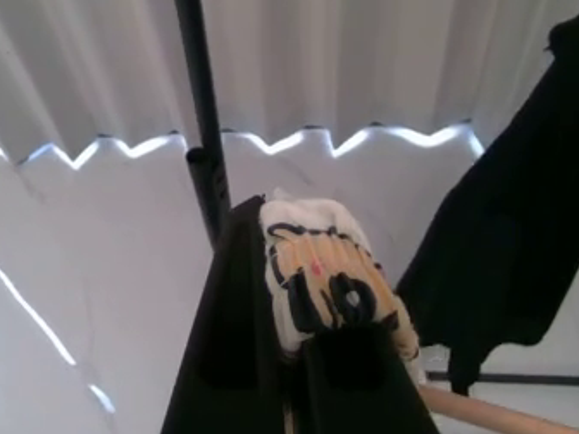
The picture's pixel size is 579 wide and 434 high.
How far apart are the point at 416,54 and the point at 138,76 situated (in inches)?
24.95

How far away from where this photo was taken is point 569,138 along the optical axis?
1.844 ft

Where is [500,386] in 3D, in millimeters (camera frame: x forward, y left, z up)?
(1168, -419, -343)

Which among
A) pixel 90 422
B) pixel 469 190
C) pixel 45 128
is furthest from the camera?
pixel 45 128

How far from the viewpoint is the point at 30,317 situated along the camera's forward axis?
125.6 cm

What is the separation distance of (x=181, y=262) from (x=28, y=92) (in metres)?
0.563

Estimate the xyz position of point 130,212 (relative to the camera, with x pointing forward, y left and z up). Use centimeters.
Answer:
(143.0, 42.0, 1.0)

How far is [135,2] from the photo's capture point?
3.724ft

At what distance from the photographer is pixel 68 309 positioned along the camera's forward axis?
1.270 m

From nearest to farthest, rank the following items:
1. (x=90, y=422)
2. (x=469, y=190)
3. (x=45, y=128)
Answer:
(x=469, y=190) → (x=90, y=422) → (x=45, y=128)

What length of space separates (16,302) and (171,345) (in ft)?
1.346

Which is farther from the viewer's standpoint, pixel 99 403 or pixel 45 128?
pixel 45 128

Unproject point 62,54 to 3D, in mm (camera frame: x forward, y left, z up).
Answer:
(1245, 525, 378)

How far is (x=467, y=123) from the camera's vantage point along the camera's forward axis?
149.1 centimetres

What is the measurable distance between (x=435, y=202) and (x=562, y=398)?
0.514 m

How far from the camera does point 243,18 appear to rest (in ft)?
3.861

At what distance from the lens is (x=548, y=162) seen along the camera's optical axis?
23.35 inches

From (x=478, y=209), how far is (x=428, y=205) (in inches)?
29.38

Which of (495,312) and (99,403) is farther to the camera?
(99,403)

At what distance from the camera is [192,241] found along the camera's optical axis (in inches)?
54.44

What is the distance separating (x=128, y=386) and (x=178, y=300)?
227 millimetres

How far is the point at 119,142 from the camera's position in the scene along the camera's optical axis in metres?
1.501
